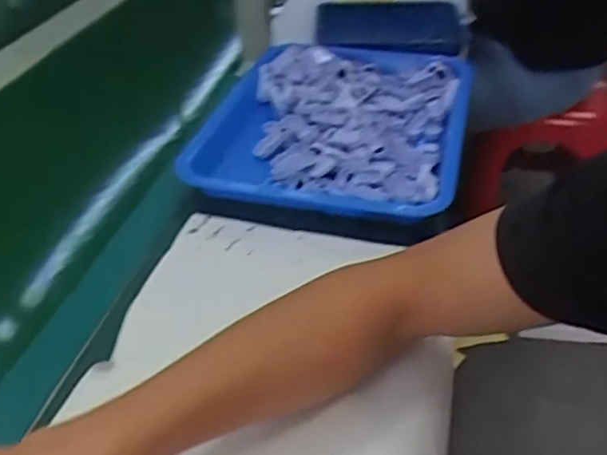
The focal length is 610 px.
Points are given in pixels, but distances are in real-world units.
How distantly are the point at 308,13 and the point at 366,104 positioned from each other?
72.1cm

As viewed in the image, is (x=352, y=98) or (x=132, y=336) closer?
(x=132, y=336)

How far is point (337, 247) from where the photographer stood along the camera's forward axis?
1.749 ft

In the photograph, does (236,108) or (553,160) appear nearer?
(236,108)

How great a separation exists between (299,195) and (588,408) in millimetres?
817

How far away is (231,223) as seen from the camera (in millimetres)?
562

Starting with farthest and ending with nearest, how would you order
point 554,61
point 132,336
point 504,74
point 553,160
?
point 553,160 → point 504,74 → point 554,61 → point 132,336

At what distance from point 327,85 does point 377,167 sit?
14.9cm

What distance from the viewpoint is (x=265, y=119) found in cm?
69.3

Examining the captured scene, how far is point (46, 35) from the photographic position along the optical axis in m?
0.91

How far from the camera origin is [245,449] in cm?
38.4

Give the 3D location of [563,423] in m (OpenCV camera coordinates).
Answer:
(0.476, 0.359, 1.102)

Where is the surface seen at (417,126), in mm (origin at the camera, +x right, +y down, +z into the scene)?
(127, -113, 679)

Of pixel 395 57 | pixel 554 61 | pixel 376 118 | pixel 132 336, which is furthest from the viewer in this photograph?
pixel 554 61

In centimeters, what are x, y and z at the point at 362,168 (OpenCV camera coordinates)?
(5.7, -5.7, 58.8)

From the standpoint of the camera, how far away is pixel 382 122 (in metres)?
0.67

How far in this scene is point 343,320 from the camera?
378 mm

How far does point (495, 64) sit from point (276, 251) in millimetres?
836

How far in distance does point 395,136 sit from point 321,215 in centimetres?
16.0

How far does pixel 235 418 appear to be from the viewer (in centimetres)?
34.7

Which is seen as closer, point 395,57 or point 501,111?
point 395,57

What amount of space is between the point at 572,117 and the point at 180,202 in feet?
3.30

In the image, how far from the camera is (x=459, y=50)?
2.691 feet
